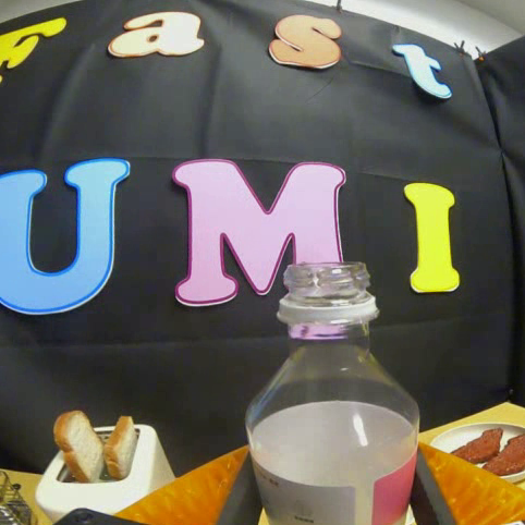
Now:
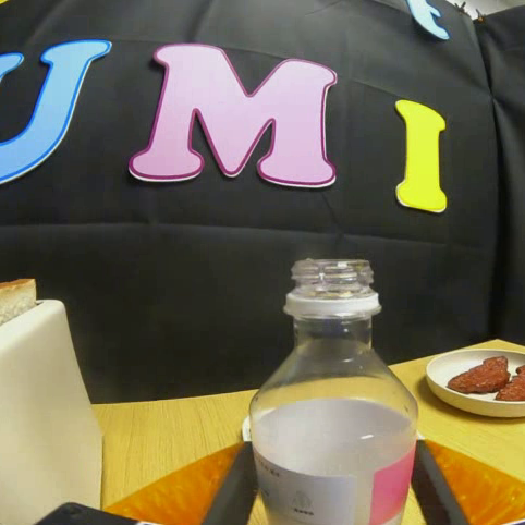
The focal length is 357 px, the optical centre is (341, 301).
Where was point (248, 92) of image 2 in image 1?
[266, 208]
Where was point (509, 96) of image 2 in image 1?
[517, 148]
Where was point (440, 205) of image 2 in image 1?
[453, 283]
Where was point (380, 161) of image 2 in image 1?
[394, 251]
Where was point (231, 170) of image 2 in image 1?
[262, 289]
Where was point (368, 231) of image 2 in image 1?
[388, 320]
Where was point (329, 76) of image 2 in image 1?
[338, 176]
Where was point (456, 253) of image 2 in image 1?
[472, 325]
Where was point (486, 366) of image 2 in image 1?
[482, 439]
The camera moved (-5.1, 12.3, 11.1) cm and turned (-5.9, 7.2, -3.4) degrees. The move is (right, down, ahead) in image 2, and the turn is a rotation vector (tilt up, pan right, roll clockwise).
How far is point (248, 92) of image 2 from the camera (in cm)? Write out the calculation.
Match in image 1: (266, 208)
Lens distortion: too large to triangulate
Estimated depth ≈ 48.0 cm
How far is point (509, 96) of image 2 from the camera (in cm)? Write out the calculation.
Match in image 1: (517, 148)
Lens distortion: too large to triangulate
Estimated depth ≈ 89.9 cm
